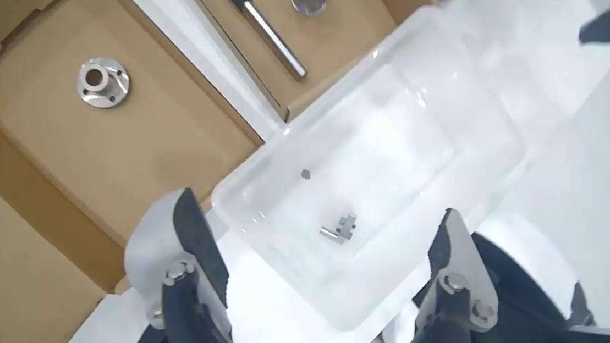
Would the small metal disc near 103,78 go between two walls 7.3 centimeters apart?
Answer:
yes
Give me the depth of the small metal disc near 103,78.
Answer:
27.3 centimeters
